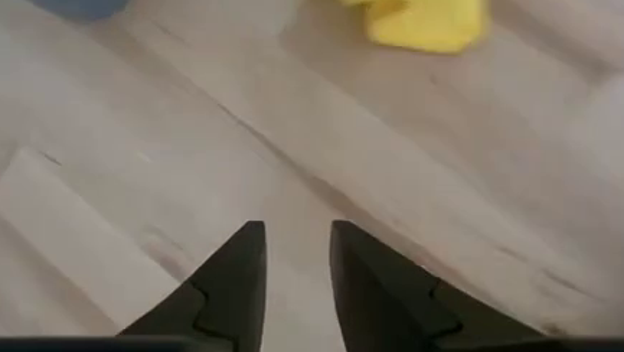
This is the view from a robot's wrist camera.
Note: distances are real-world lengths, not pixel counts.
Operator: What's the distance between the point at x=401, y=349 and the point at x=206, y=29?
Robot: 23.0 centimeters.
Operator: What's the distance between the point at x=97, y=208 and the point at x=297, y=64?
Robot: 14.1 centimeters.
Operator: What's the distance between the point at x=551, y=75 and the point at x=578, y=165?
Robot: 4.9 centimeters.
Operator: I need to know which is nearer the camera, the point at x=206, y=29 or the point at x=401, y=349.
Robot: The point at x=401, y=349.
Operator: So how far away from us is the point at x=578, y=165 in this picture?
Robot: 25.7 centimeters.
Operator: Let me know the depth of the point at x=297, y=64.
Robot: 25.9 centimeters.
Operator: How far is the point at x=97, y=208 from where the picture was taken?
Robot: 25.7 centimeters.
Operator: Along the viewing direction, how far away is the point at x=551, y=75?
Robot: 25.8 centimeters.
